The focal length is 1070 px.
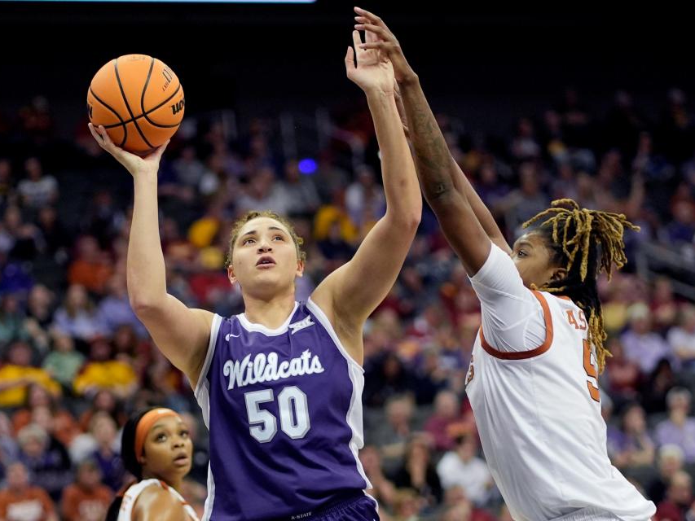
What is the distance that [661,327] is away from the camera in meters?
12.7

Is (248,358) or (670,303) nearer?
(248,358)

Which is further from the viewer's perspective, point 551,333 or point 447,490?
point 447,490

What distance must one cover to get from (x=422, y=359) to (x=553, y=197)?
5.07m

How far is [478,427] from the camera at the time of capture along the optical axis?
149 inches

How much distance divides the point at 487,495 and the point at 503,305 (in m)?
6.48

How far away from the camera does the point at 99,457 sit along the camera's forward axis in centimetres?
893

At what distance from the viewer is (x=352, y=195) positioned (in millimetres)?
14149

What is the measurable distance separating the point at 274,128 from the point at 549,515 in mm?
14054

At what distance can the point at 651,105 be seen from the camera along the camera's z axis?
19.3m

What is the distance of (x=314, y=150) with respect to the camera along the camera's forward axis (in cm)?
1678

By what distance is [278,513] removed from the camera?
3331mm

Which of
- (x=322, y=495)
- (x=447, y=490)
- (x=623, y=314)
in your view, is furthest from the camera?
(x=623, y=314)

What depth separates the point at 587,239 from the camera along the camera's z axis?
3.94m

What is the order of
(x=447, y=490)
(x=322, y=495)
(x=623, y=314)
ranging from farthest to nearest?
(x=623, y=314) > (x=447, y=490) > (x=322, y=495)

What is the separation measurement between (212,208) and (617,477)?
400 inches

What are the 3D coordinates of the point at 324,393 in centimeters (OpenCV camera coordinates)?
(-7, 43, 348)

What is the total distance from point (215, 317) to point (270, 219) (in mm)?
431

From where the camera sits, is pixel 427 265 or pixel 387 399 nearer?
pixel 387 399

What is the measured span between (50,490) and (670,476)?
5463 millimetres

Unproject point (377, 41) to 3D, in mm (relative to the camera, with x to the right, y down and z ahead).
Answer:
(102, -741, 3618)

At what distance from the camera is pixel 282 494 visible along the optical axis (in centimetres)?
334

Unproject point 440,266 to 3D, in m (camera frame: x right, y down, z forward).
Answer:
(1.17, 0.08, 13.41)
